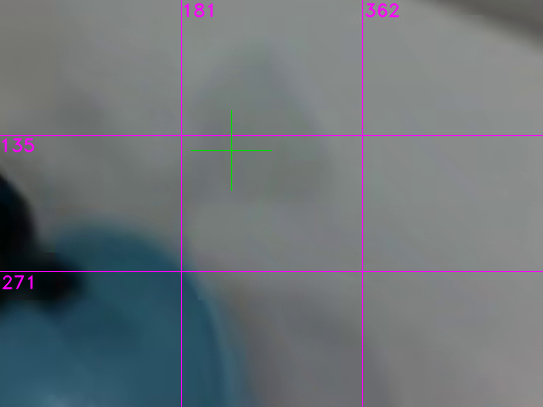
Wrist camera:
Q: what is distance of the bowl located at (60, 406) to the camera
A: ~38 centimeters
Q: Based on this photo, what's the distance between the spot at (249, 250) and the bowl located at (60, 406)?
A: ~11 centimeters
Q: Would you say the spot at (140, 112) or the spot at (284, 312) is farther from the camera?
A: the spot at (140, 112)
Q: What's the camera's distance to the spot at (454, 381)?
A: ~37 centimeters
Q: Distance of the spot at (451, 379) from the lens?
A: ~37 centimeters
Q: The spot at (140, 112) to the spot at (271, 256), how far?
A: ~12 centimeters
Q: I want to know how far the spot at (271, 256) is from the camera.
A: ~41 centimeters
